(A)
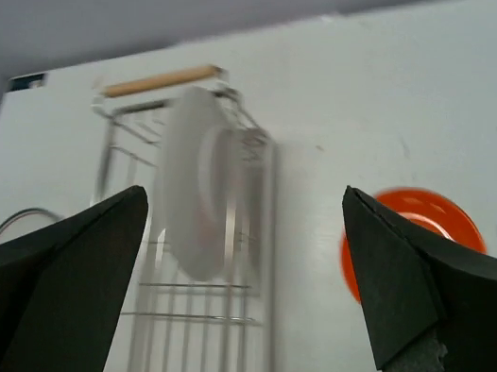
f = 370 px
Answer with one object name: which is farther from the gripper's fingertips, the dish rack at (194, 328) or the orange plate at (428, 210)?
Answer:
the dish rack
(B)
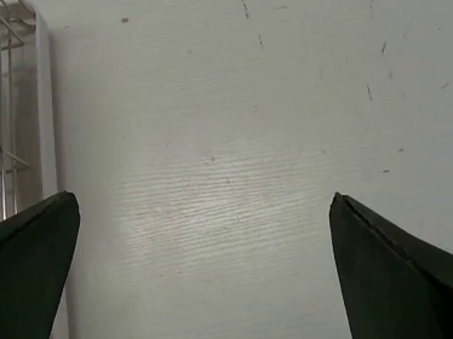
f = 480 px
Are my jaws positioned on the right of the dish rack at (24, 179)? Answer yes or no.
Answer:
yes
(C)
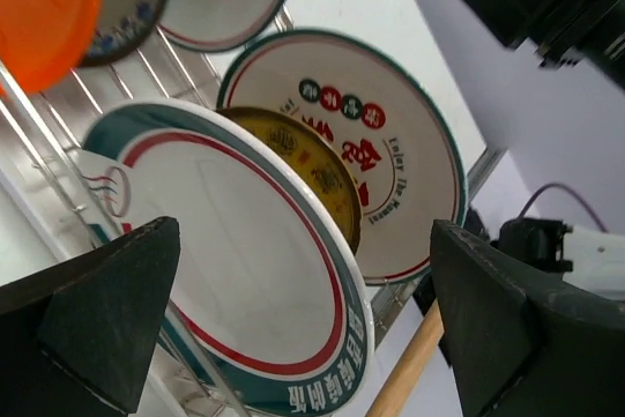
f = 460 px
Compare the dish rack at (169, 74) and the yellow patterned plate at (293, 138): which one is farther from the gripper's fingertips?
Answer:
the dish rack
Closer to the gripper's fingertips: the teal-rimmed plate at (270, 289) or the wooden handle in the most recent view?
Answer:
the teal-rimmed plate
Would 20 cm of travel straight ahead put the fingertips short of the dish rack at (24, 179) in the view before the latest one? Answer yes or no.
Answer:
no
